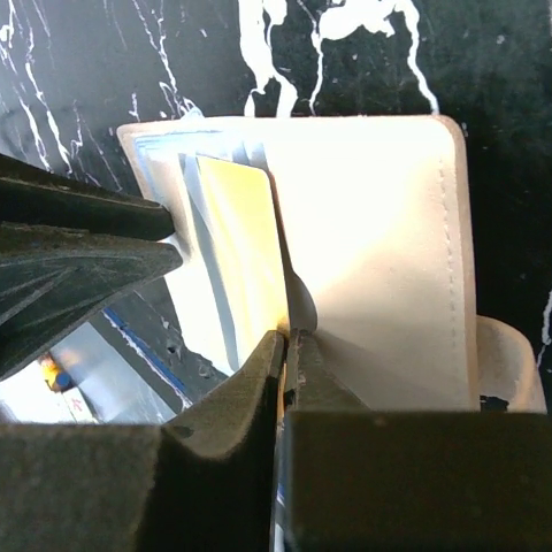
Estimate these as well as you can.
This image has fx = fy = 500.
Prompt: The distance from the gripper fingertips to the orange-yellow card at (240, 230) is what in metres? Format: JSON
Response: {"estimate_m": 0.04}

